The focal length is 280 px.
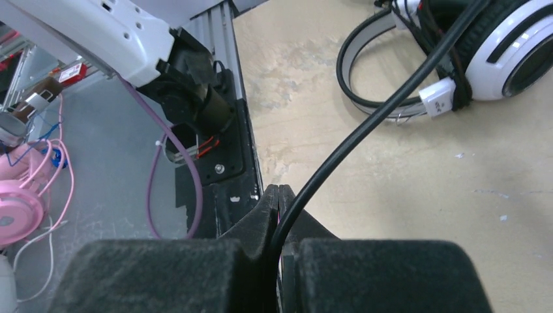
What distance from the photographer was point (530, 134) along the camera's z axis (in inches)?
11.10

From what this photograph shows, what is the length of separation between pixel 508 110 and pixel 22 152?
78.0 cm

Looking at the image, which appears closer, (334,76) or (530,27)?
(530,27)

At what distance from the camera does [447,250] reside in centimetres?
3.3

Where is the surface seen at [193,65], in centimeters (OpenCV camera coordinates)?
(-10.1, -10.9, 32.1)

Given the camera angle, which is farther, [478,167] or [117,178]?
[117,178]

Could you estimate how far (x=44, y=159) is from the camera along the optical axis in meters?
0.50

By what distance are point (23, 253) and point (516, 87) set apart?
29.40 inches

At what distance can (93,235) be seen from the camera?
1.474 feet

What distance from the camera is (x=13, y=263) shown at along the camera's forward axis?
0.48 m

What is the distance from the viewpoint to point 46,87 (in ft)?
1.95

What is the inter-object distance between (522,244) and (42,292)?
0.64 metres

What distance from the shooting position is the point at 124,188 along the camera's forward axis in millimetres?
465

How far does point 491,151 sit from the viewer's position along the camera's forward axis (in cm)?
28.9

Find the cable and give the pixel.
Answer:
(365, 124)

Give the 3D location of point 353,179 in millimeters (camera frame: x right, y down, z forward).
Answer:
(84, 22, 334)

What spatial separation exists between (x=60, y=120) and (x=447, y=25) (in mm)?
742

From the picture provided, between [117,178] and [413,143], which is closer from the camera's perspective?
[413,143]
